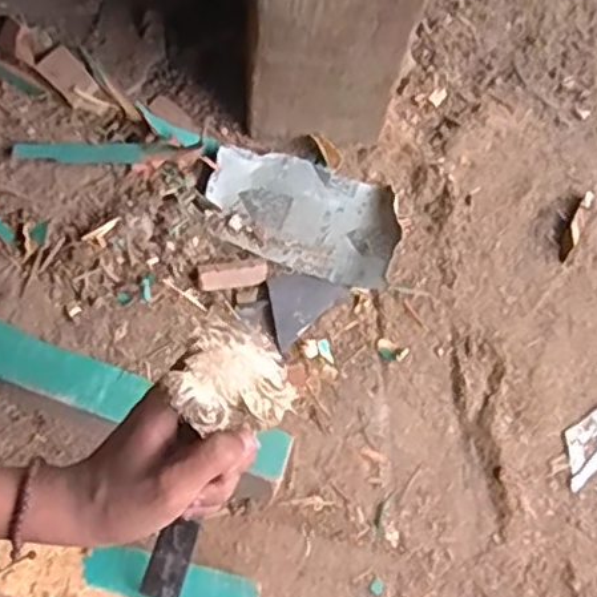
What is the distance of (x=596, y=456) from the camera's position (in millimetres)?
604

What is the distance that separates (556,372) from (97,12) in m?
0.507

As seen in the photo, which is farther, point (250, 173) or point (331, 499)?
point (250, 173)

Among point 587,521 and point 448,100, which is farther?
point 448,100

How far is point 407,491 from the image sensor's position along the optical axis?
58.3cm

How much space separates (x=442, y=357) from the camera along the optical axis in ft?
2.038

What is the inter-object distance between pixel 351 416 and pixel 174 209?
8.77 inches

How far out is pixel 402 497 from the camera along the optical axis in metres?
0.582

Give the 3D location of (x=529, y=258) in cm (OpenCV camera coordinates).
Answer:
(19.8, -3.4, 66.1)

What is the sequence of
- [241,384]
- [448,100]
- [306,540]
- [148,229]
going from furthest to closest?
[448,100], [148,229], [306,540], [241,384]

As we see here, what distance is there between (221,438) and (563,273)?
0.396 metres

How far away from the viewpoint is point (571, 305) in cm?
64.8

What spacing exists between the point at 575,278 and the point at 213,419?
40.9 cm

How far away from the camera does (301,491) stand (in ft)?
1.882

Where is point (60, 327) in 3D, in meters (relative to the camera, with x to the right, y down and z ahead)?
(-0.191, 0.023, 0.605)

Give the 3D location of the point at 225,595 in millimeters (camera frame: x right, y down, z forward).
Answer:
(-48, 196, 499)

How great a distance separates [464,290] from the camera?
645 mm

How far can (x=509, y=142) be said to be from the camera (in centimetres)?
69.3

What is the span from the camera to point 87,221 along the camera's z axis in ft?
2.059

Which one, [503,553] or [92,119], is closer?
[503,553]

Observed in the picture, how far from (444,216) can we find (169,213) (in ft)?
0.772

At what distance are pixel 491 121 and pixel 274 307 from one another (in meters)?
0.264

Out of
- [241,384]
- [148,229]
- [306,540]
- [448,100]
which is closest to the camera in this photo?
[241,384]
